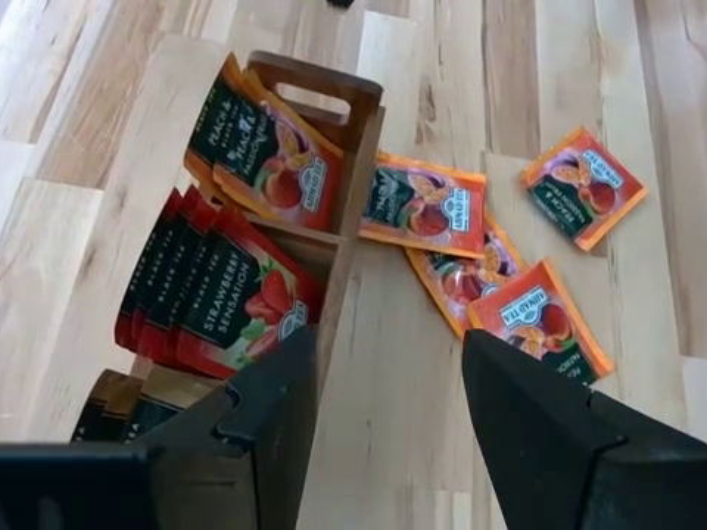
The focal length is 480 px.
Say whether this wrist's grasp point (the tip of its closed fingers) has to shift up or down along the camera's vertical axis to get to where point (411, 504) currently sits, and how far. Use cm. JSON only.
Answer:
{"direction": "down", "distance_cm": 10.1}

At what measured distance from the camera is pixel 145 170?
27.7 cm

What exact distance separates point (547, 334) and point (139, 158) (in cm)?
25.7

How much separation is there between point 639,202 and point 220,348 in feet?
0.959

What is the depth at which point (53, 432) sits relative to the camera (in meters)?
0.225

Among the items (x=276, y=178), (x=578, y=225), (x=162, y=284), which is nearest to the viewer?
(x=162, y=284)

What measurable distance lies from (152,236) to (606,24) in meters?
0.388

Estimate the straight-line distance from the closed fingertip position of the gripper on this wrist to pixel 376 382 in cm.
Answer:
15.3

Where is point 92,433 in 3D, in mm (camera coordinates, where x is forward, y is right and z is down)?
(167, -92, 59)

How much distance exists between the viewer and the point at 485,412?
9.2cm

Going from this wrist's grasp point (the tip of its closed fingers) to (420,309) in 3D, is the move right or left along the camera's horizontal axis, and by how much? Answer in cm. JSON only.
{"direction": "right", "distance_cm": 2.7}

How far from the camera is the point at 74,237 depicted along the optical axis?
0.844ft

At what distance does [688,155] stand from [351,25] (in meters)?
0.263

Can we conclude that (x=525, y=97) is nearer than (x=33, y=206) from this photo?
No

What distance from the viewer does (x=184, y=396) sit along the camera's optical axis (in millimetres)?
184

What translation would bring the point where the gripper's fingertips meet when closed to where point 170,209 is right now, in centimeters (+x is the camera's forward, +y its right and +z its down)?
(8.2, -8.5, -4.2)

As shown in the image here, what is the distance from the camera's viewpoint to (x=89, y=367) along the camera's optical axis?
23.7cm

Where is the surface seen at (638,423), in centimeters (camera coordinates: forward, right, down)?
(6.4, 3.9, 2.2)

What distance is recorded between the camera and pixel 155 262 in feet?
0.607

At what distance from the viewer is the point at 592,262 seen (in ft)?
0.988

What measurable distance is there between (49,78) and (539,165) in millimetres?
312

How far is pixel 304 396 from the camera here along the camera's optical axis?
0.273 ft

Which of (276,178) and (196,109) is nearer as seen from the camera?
(276,178)

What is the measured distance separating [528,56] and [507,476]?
0.348 metres

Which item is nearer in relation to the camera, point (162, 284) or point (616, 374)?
point (162, 284)

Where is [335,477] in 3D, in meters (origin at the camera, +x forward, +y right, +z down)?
(0.237, -0.009, 0.106)

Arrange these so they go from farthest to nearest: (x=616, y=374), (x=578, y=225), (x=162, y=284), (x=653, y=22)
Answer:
(x=653, y=22) → (x=578, y=225) → (x=616, y=374) → (x=162, y=284)
